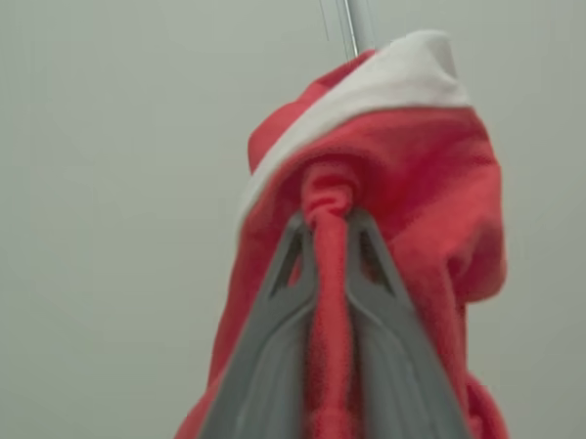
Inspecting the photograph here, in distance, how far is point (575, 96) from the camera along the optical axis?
511 mm

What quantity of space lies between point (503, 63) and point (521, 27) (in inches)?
1.82

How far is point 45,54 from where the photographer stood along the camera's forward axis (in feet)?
1.528

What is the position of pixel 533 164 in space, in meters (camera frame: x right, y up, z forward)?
(0.278, 0.063, 0.520)

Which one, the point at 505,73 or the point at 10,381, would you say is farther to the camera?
the point at 505,73

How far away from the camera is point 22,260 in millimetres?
450

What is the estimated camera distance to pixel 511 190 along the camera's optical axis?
0.516 meters

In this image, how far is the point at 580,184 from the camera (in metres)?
0.530

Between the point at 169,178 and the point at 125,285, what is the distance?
107 millimetres

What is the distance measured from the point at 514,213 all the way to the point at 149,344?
0.405m

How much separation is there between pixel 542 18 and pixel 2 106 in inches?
22.31

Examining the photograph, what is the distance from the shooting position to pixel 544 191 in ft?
1.722

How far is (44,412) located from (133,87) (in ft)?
0.994

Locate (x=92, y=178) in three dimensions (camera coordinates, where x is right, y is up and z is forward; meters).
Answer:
(-0.185, 0.039, 0.463)

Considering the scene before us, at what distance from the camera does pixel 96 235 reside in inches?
18.14

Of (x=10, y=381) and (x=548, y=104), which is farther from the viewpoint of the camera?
(x=548, y=104)

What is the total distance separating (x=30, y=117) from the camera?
0.460 m

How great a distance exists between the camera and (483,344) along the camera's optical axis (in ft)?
1.678

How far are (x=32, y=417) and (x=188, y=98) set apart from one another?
318mm

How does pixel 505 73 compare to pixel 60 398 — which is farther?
pixel 505 73

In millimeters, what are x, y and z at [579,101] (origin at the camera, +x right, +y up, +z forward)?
(333, 137, 512)
